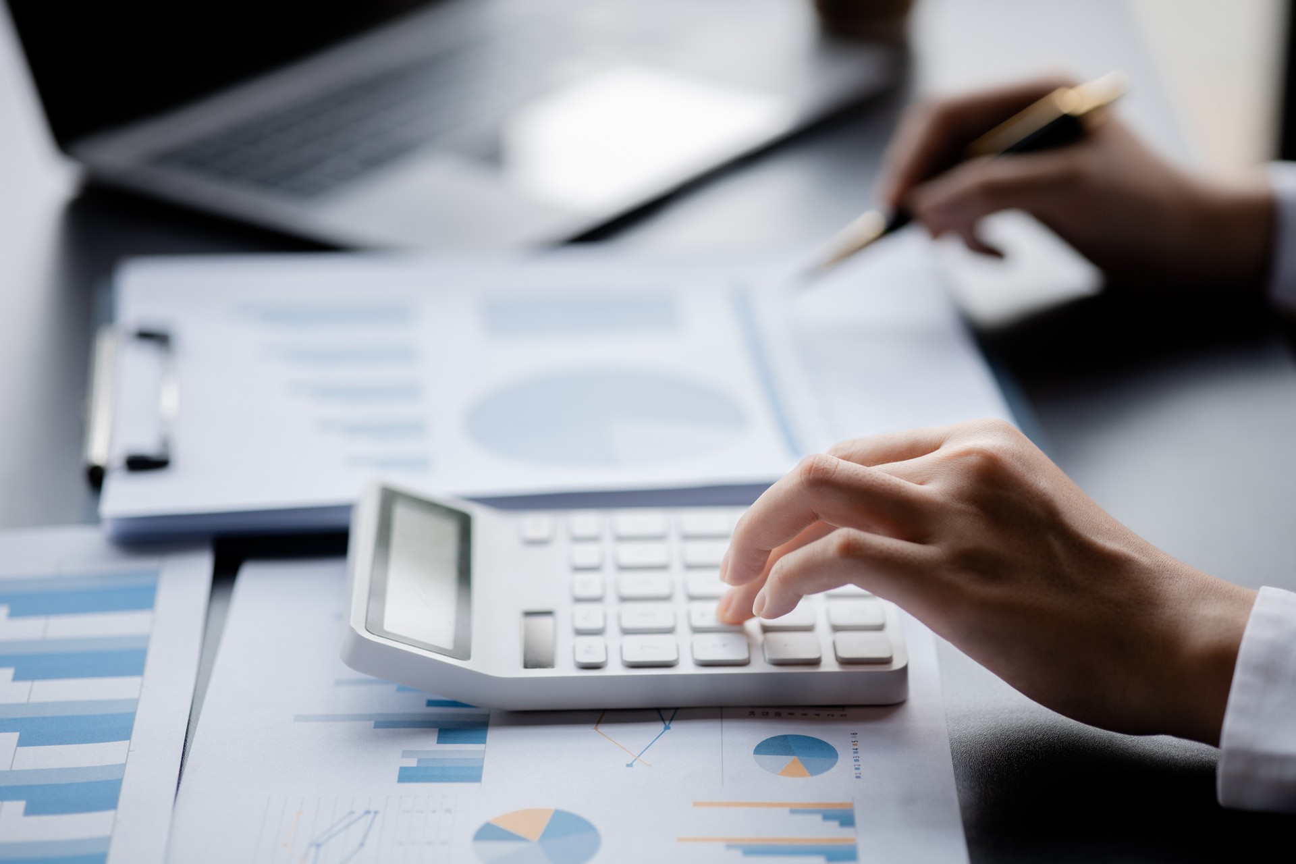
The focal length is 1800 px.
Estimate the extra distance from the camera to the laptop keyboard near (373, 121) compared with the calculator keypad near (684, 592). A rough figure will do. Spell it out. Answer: Twenty-three centimetres
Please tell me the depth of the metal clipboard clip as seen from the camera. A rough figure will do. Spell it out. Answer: Fifty-six centimetres
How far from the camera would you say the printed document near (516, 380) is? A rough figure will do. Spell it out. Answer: Fifty-eight centimetres
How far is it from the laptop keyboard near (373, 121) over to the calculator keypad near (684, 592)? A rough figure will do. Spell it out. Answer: Thirty-one centimetres
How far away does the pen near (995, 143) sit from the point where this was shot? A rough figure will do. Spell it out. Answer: Sixty-five centimetres
